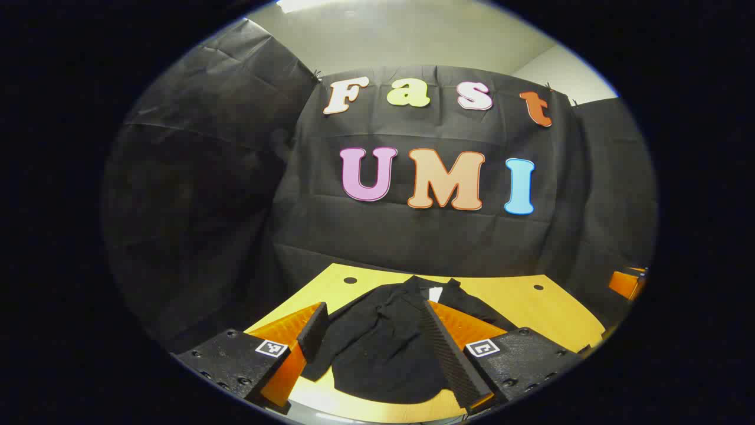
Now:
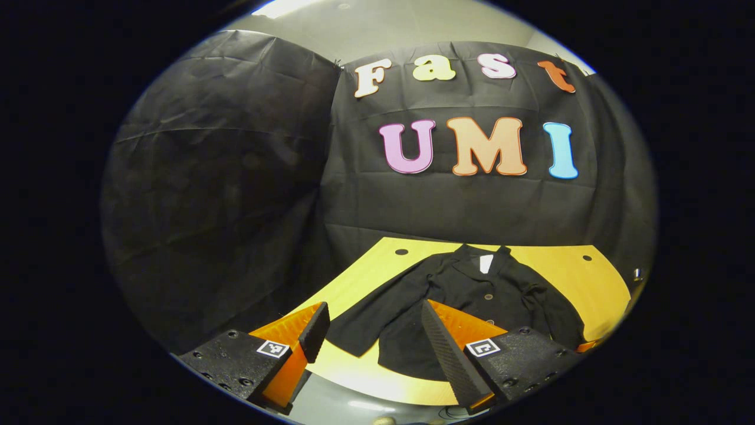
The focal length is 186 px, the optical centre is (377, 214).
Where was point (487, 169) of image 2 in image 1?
[442, 203]
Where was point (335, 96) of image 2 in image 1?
[304, 110]
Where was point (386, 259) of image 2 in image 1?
[335, 286]
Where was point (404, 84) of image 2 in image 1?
[376, 106]
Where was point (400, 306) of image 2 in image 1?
[349, 339]
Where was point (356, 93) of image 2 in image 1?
[325, 109]
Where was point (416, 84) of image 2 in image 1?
[387, 108]
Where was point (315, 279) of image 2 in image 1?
[262, 300]
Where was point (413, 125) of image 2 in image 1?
[375, 151]
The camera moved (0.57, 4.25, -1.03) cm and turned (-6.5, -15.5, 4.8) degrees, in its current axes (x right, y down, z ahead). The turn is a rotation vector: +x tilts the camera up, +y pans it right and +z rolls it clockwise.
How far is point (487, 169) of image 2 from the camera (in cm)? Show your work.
Same point in image 1: (442, 203)
Lens distortion: too large to triangulate
Depth ≈ 67.2 cm
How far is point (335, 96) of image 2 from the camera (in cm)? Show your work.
Same point in image 1: (304, 110)
Lens distortion: too large to triangulate
Depth ≈ 95.0 cm
